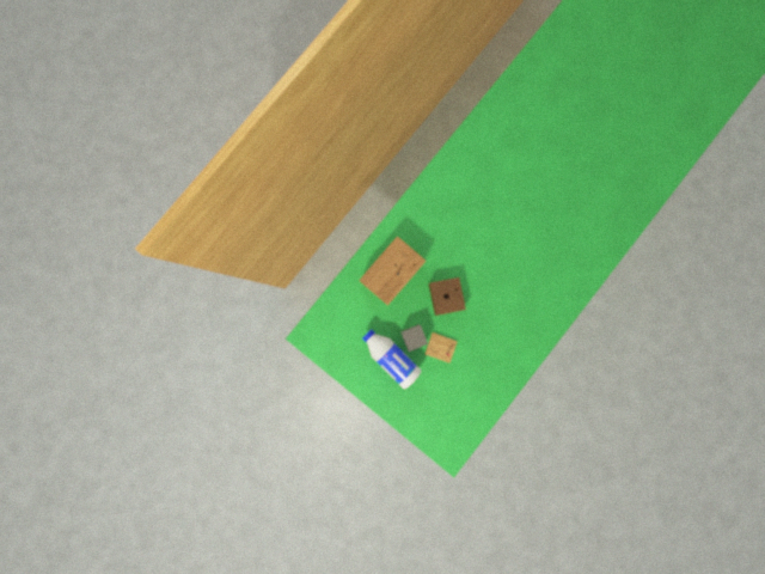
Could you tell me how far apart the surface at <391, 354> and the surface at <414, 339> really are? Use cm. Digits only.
6.1
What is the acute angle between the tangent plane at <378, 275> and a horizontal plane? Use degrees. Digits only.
0
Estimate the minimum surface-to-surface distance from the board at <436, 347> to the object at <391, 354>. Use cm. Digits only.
3.6
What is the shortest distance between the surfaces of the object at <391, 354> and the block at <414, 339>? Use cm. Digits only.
1.1
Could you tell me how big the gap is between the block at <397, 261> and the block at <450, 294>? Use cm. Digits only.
3.9
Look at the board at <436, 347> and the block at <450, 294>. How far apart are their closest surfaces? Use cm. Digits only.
4.0
